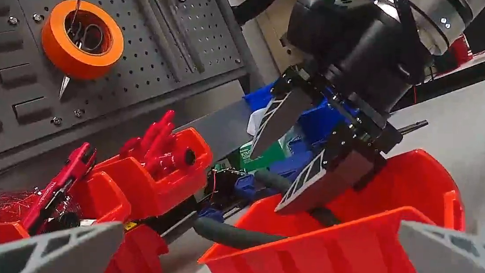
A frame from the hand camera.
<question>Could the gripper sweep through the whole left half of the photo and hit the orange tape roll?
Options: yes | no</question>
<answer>yes</answer>
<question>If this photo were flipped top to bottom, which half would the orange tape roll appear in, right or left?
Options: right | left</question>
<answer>left</answer>
